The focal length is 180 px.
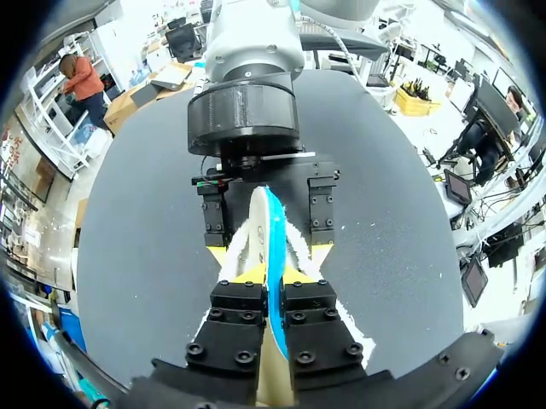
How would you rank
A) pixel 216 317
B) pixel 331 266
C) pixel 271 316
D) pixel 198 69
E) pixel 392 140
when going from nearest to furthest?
pixel 216 317, pixel 271 316, pixel 331 266, pixel 392 140, pixel 198 69

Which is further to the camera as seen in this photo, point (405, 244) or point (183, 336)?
point (405, 244)

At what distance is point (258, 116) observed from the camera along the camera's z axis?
74 millimetres

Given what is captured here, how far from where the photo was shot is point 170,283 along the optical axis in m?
0.171

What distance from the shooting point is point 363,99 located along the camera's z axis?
0.311 m

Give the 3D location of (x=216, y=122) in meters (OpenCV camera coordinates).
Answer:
(-0.026, -0.035, 0.073)

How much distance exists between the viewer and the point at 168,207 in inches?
8.57

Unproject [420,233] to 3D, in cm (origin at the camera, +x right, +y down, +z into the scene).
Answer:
(19.2, 4.5, 17.8)

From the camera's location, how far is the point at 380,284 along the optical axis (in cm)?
15.9

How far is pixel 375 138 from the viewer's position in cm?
25.4

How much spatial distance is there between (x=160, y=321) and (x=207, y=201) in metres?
0.165

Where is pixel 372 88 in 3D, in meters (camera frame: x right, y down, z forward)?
(0.830, -0.952, 1.151)

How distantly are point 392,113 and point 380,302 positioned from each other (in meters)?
1.951

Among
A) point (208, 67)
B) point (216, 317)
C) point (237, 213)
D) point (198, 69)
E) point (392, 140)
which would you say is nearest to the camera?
point (216, 317)

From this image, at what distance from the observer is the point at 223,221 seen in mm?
163

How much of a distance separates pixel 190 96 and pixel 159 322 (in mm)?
462

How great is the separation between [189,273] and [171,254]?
3.7cm

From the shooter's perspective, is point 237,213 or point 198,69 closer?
point 237,213

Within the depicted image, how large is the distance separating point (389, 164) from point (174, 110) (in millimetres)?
450

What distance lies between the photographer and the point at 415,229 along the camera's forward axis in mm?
182

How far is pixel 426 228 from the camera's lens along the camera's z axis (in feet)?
0.591

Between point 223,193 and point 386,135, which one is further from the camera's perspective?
point 386,135

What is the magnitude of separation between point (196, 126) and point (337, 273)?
0.589ft
